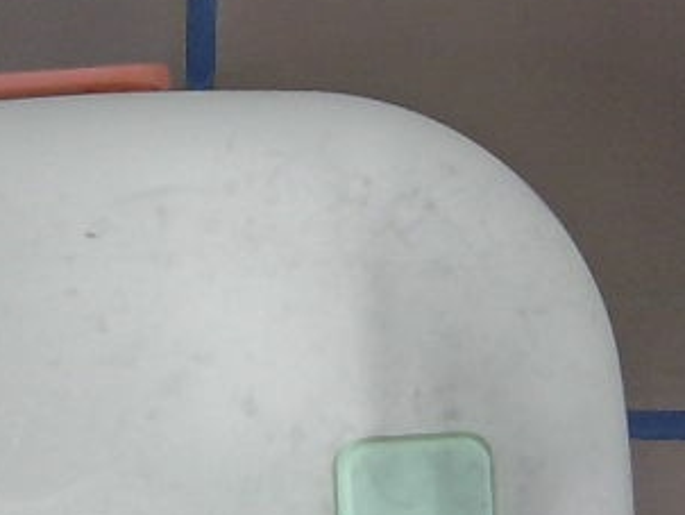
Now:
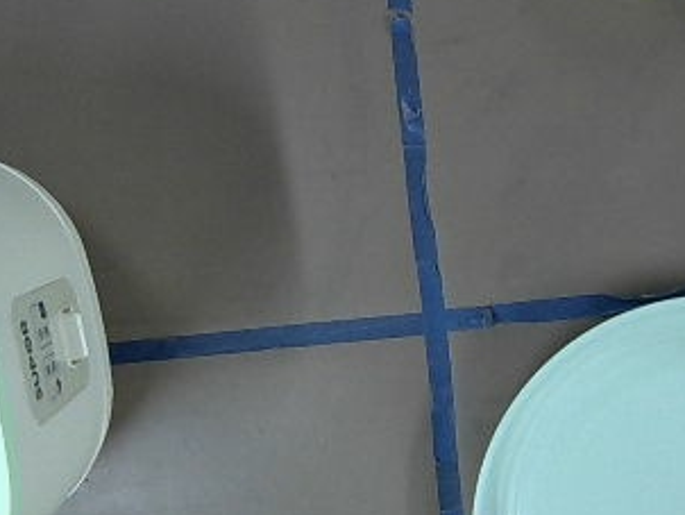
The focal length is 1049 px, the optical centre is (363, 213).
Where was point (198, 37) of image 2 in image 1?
[666, 26]
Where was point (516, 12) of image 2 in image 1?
out of view
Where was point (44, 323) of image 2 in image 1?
hidden
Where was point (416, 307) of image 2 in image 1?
out of view
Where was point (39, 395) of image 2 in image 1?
hidden
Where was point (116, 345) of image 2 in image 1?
hidden
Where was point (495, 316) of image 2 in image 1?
out of view
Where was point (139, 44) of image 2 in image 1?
[588, 27]
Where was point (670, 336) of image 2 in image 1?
out of view
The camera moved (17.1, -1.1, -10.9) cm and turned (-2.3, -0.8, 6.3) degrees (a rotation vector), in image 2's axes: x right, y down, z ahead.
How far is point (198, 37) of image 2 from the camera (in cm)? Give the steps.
Match in image 1: (666, 26)
Lens distortion: small
Corrected for the turn = (666, 26) rotated by (2.3, 0.8, -6.3) degrees = (660, -52)
Disparity in x = 660 − 198 = 462 px
Pixels from centre = 660 − 363 = 297 px
Depth = (focal length × move right − pixels from centre × move ahead) / disparity = (1049 × 17.1 − 297 × (-10.9)) / 462 = (17937.9 − (-3237.3)) / 462 = 21175.2 / 462 = 45.8 cm
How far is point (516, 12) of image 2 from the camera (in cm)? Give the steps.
Match in image 1: out of view, so can't triangulate
Estimated depth ≈ 45.1 cm
